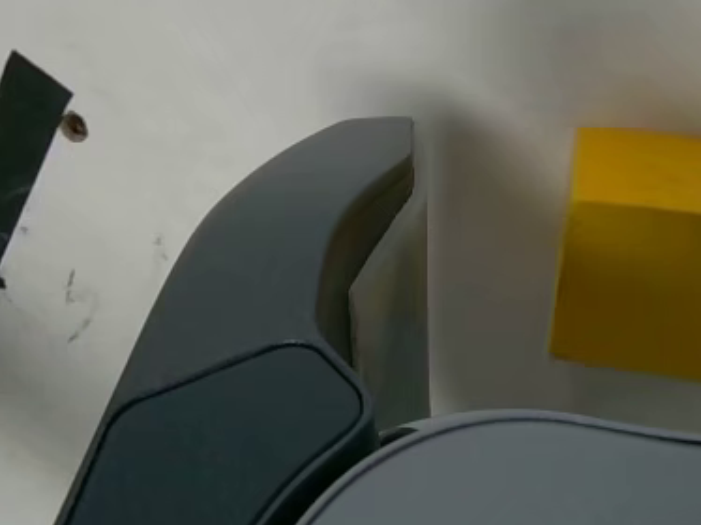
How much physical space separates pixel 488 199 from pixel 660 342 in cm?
5.8

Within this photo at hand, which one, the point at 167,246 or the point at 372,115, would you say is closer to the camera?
the point at 372,115

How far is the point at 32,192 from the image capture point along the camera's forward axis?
0.227 m

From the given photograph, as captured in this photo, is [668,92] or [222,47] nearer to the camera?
[668,92]

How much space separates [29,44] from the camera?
0.651 ft

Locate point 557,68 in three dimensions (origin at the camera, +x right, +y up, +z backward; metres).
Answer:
(0.047, 0.044, -0.160)

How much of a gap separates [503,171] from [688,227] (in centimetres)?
5.6

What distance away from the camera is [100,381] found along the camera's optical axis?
0.268 meters

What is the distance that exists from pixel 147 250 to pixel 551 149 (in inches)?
4.93

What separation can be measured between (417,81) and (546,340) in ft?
0.264

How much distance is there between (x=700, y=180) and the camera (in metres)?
0.140

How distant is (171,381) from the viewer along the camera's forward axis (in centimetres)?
7.6

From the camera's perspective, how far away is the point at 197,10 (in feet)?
0.586

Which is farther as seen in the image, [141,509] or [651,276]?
[651,276]

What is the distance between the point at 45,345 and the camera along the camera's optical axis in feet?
0.869

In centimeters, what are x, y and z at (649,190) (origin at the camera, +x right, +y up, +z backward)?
(5.7, 1.4, -13.6)

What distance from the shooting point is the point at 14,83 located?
20.7 cm

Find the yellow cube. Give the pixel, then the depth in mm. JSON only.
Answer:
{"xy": [664, 254], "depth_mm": 134}
